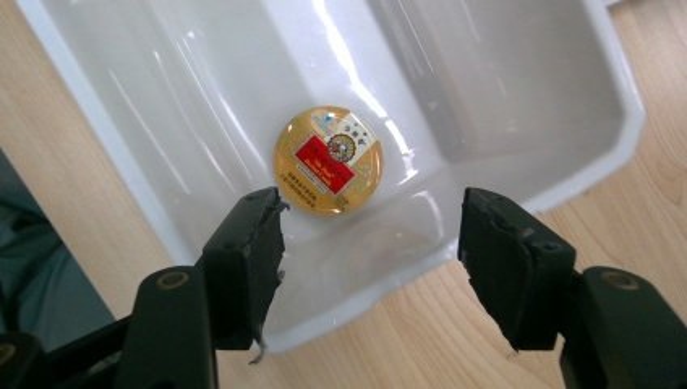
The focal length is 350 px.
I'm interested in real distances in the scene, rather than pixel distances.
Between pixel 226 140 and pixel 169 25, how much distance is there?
8.3 centimetres

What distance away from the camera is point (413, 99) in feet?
0.81

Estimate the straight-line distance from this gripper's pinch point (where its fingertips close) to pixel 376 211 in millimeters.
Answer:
142

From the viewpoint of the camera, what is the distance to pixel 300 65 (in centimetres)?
23.9

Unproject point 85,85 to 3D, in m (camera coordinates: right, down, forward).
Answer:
(-0.089, -0.038, 0.121)

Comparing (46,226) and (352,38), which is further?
(46,226)

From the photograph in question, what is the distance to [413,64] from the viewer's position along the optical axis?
24.5 centimetres

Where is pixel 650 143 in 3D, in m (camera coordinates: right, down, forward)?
(0.233, -0.038, 0.265)

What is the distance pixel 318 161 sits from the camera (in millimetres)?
226

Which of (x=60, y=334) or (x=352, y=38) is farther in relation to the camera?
(x=60, y=334)

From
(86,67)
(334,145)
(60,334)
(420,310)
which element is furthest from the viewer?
(60,334)

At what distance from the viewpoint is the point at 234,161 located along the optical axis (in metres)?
0.24

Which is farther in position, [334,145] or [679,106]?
[679,106]

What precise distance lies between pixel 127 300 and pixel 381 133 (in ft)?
0.70

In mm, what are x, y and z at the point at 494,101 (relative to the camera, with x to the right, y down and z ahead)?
(103, -63, 237)

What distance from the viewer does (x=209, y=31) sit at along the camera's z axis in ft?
0.76

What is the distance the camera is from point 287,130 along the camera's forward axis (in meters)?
0.23

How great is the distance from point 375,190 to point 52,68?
8.96 inches

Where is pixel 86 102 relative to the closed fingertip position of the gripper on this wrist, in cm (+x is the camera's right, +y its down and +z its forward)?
(-9.8, -3.8, 0.9)

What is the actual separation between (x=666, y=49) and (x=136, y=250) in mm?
410

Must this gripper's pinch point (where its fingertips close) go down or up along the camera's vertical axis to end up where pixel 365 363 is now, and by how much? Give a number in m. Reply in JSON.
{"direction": "down", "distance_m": 0.120}

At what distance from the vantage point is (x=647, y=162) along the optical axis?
10.47 inches

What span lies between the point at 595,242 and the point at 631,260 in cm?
3.4

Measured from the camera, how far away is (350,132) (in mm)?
228

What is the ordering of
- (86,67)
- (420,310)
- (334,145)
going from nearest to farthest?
(86,67), (334,145), (420,310)

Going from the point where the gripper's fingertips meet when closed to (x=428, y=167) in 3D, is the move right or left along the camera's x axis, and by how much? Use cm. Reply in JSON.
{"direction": "right", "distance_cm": 5.2}

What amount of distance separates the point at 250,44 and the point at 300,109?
0.178ft
